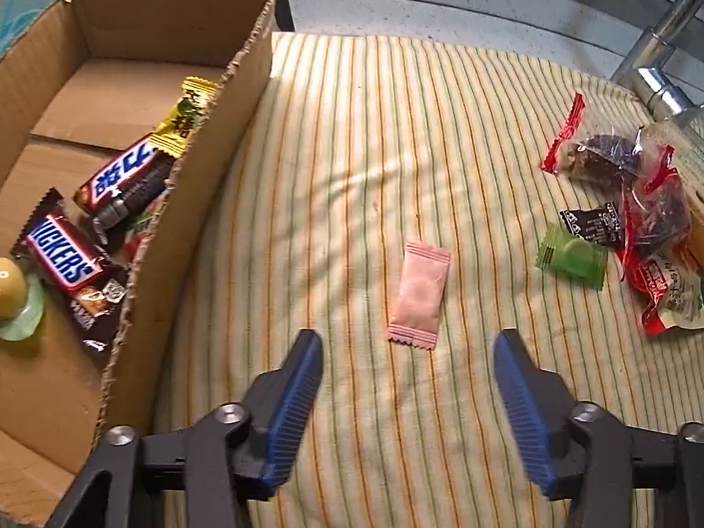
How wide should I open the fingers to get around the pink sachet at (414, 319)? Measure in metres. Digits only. 0.020
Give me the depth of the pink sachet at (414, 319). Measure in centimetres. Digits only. 17.1
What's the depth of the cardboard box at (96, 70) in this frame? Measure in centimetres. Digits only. 18.7
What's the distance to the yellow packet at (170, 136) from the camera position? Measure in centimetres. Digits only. 15.3
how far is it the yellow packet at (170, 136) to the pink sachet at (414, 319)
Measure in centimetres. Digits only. 14.2
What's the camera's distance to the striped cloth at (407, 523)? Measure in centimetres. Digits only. 12.8
